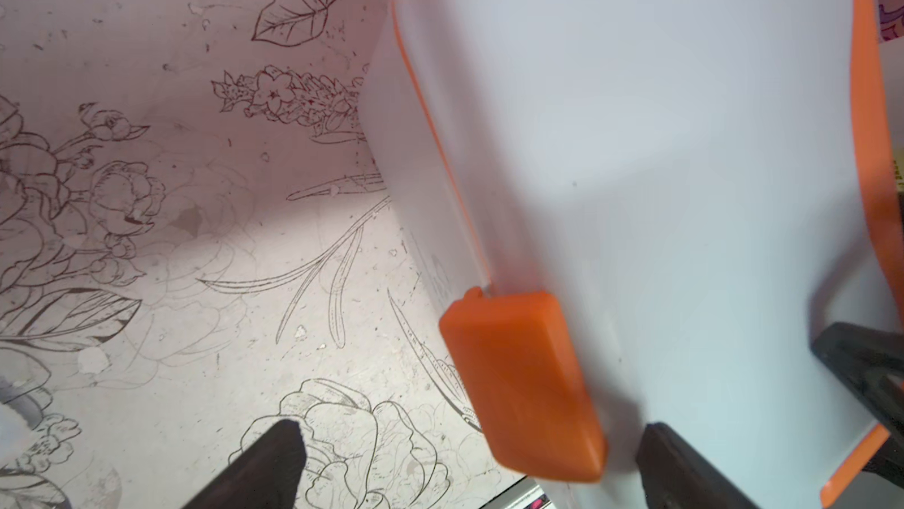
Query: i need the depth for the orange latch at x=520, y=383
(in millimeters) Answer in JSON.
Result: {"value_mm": 90}
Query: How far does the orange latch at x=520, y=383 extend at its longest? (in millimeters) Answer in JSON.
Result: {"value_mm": 48}
